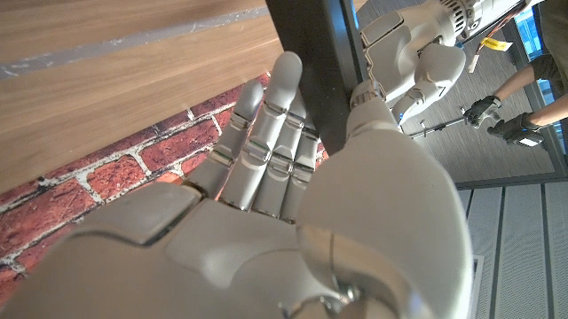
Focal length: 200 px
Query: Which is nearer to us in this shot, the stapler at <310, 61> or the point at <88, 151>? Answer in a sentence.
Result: Comparing the stapler at <310, 61> and the point at <88, 151>, the smaller distance from the camera belongs to the stapler at <310, 61>.
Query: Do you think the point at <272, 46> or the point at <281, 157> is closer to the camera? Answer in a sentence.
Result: Of the point at <272, 46> and the point at <281, 157>, nearest the camera position is the point at <281, 157>.
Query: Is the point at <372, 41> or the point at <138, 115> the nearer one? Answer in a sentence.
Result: The nearer to the camera, of the point at <372, 41> and the point at <138, 115>, is the point at <372, 41>.
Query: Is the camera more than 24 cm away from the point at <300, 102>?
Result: Nope.
